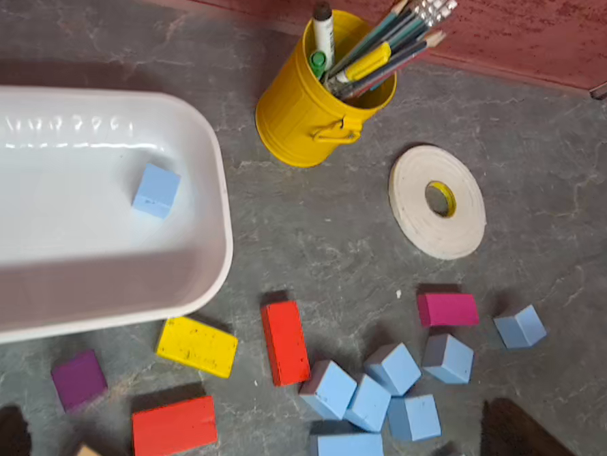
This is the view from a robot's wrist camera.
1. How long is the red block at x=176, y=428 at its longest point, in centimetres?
5.9
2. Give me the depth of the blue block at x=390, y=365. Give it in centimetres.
39.4
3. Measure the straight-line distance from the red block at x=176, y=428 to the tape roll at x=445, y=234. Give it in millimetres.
327
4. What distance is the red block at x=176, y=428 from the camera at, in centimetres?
33.2
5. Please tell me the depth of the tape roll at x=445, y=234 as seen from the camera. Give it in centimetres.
49.5
